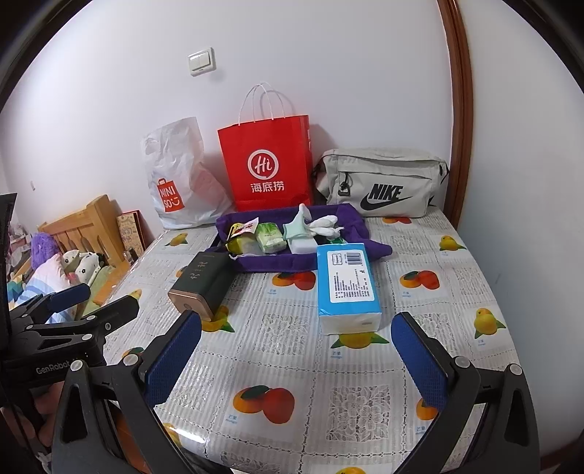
the spot at pixel <289, 236> depth from viewpoint (centimetres): 46.3
true distance the spot at pixel <301, 334> to the spot at pixel <387, 226> (centimetres): 37.2
3D dist the spot at pixel <289, 236> to the spot at pixel <411, 253> (centimetres): 27.3
the spot at pixel <382, 132> observed depth (centimetres): 58.8
